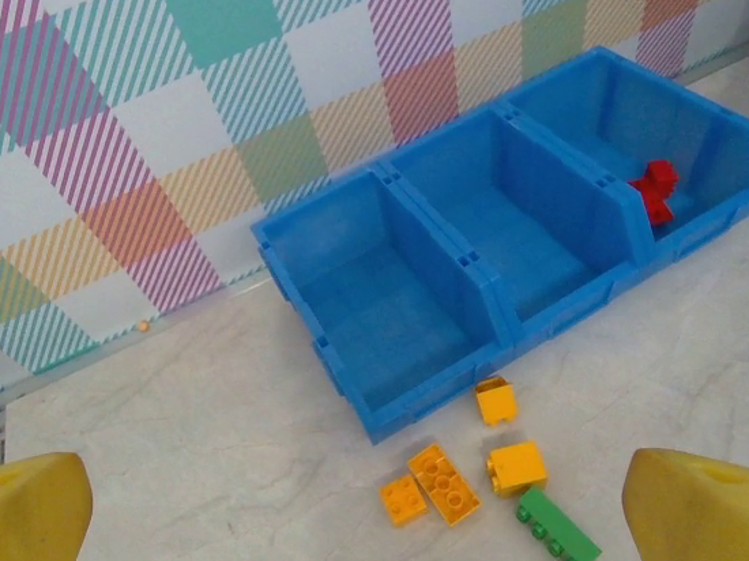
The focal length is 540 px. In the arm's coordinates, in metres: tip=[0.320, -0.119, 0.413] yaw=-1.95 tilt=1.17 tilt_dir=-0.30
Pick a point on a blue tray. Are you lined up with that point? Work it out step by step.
Blue tray: pixel (465, 248)
Spot straight below the gripper: below the image
Error right in the image ~ 0.050 m
Error up in the image ~ 0.296 m
Image right, in the arm's axes = (cos(yaw), sin(yaw)) = (cos(-1.95), sin(-1.95)) = (-0.370, -0.929)
Image up, in the arm's axes = (-sin(yaw), cos(yaw)) = (0.929, -0.370)
Move = error right * image right + error up * image up = 0.050 * (-0.370, -0.929) + 0.296 * (0.929, -0.370) = (0.256, -0.156) m
Goal = tip + move = (0.320, -0.119) + (0.256, -0.156) = (0.576, -0.275) m
Distance to move = sqrt(0.256**2 + (-0.156)**2) = 0.300 m
Lined up (within 0.02 m)? 0.300 >= 0.02, so no
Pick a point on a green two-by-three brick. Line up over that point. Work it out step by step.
Green two-by-three brick: pixel (553, 527)
Spot straight below the gripper: below the image
Error right in the image ~ 0.082 m
Error up in the image ~ 0.085 m
Image right, in the arm's axes = (cos(yaw), sin(yaw)) = (cos(-1.95), sin(-1.95)) = (-0.370, -0.929)
Image up, in the arm's axes = (-sin(yaw), cos(yaw)) = (0.929, -0.370)
Move = error right * image right + error up * image up = 0.082 * (-0.370, -0.929) + 0.085 * (0.929, -0.370) = (0.049, -0.108) m
Goal = tip + move = (0.320, -0.119) + (0.049, -0.108) = (0.369, -0.227) m
Distance to move = sqrt(0.049**2 + (-0.108)**2) = 0.119 m
Already lined up (within 0.02 m)? 0.119 >= 0.02, so no
